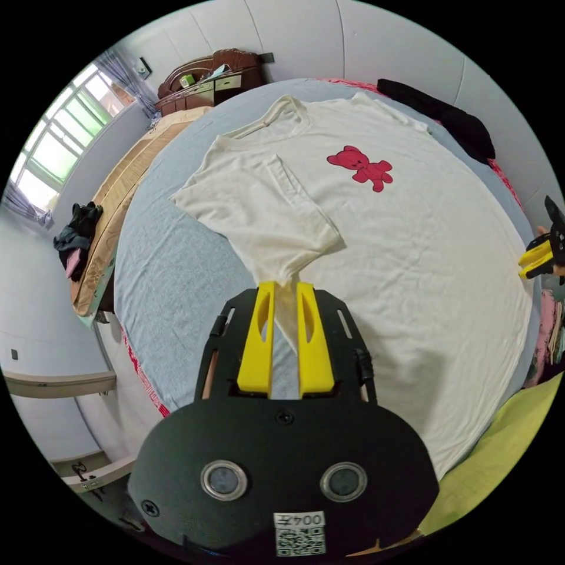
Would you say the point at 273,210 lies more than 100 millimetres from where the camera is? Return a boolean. True
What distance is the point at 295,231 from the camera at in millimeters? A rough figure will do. About 213 millimetres.
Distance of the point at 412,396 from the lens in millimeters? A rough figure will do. About 159 millimetres.
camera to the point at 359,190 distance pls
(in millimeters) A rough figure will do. About 219 millimetres.
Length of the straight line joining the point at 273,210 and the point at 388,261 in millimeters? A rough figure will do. About 173 millimetres.
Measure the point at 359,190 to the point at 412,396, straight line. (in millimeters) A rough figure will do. About 316 millimetres.
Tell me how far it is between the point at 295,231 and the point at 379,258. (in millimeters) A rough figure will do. About 119 millimetres.
